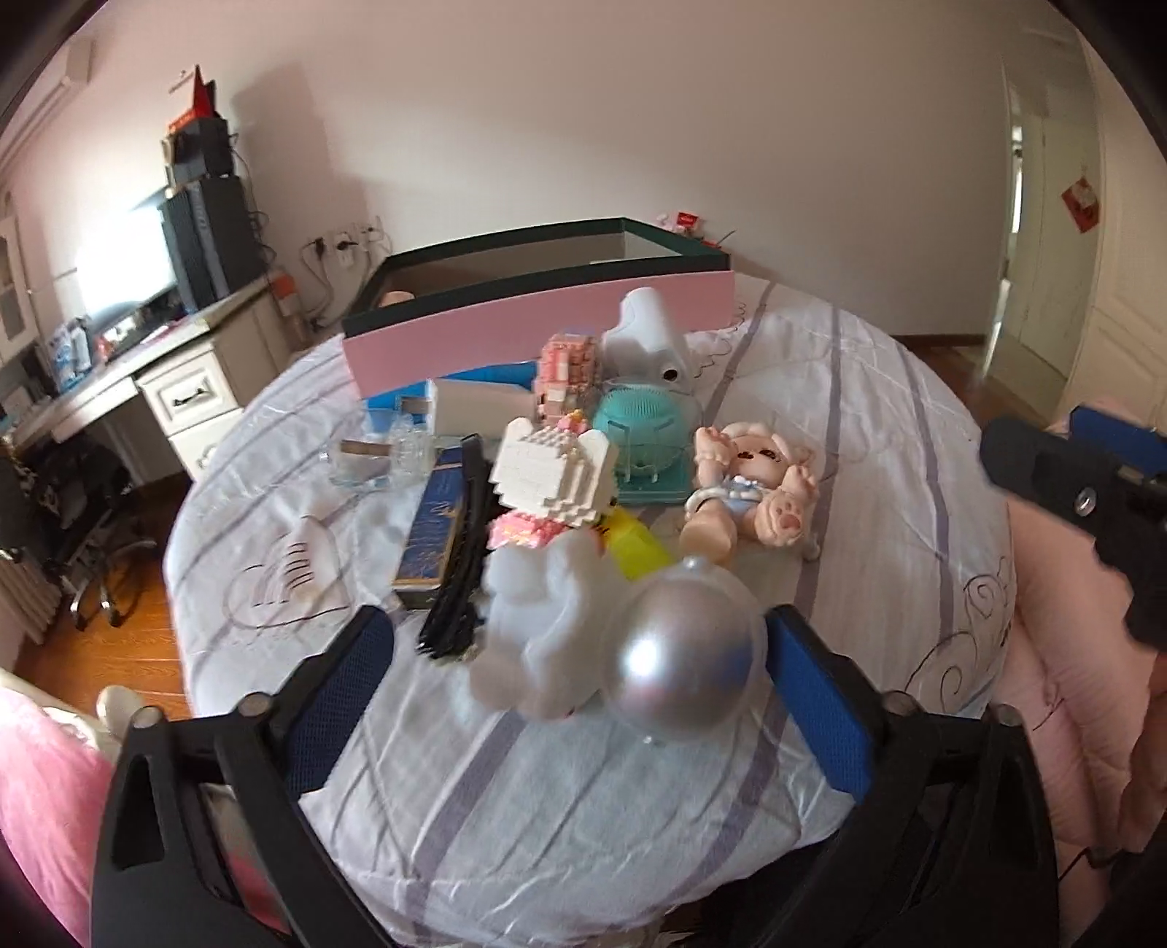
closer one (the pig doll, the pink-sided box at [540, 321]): the pig doll
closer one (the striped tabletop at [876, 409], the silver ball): the silver ball
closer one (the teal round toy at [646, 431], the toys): the toys
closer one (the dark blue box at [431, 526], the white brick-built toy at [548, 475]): the white brick-built toy
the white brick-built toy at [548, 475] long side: 42 mm
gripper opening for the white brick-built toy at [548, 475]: 29 mm
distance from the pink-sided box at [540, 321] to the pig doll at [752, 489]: 200 mm
